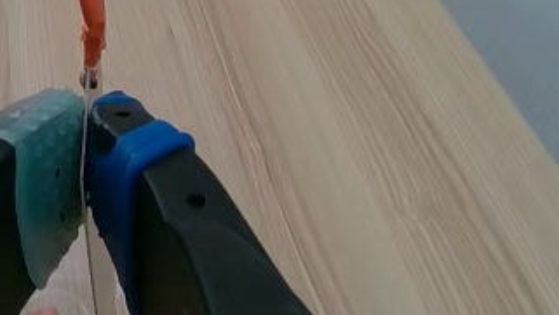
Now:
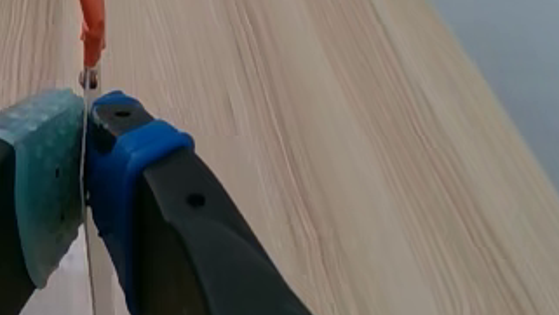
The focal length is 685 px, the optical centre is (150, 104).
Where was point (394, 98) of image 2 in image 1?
[333, 5]
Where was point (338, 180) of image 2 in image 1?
[280, 91]
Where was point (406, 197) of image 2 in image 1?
[346, 100]
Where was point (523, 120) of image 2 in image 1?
[481, 11]
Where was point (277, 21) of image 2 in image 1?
out of view
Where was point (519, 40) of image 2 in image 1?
out of view
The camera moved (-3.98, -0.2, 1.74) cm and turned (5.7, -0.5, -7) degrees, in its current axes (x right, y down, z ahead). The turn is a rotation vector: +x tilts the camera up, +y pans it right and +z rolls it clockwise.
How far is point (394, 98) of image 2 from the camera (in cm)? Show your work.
In image 1: (333, 5)
Lens distortion: small
Without the rotation = (333, 5) rotated by (-5.7, 0.5, 7) degrees = (344, 97)
Disparity in x = 344 - 394 = -50 px
Pixels from centre = 344 - 150 = 194 px
Depth = (focal length · move right - pixels from centre · move ahead) / disparity = (685 · (-3.98) - 194 · 1.74) / (-50) = (-2726.3 - 337.56) / (-50) = -3063.86 / (-50) = 61.3 cm
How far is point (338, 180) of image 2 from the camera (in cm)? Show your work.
In image 1: (280, 91)
Lens distortion: small
Without the rotation = (280, 91) rotated by (-5.7, 0.5, 7) degrees = (283, 176)
Disparity in x = 283 - 338 = -55 px
Pixels from centre = 283 - 150 = 133 px
Depth = (focal length · move right - pixels from centre · move ahead) / disparity = (685 · (-3.98) - 133 · 1.74) / (-55) = (-2726.3 - 231.42) / (-55) = -2957.72 / (-55) = 53.8 cm
